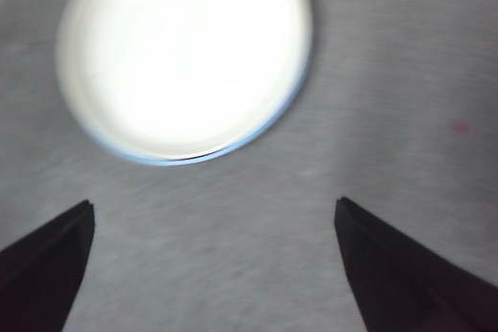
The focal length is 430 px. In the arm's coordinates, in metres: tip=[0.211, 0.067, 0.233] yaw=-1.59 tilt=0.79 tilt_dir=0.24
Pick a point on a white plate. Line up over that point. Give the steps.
White plate: at (183, 38)
Where the gripper would land: (288, 258)
Offset right in the picture: about -0.080 m
Offset up in the picture: about 0.184 m
Picture right, in the arm's axes = (cos(yaw), sin(yaw)) = (cos(-1.59), sin(-1.59)) = (-0.019, -1.000)
Picture up, in the arm's axes = (-sin(yaw), cos(yaw)) = (1.000, -0.019)
Move = offset right * picture right + offset up * picture up = -0.080 * (-0.019, -1.000) + 0.184 * (1.000, -0.019) = (0.186, 0.077) m
Goal = tip + move = (0.211, 0.067) + (0.186, 0.077) = (0.397, 0.144) m
Distance to move = sqrt(0.186^2 + 0.077^2) = 0.201 m
Lined up to begin with (within 0.02 m)? 0.201 >= 0.02, so no
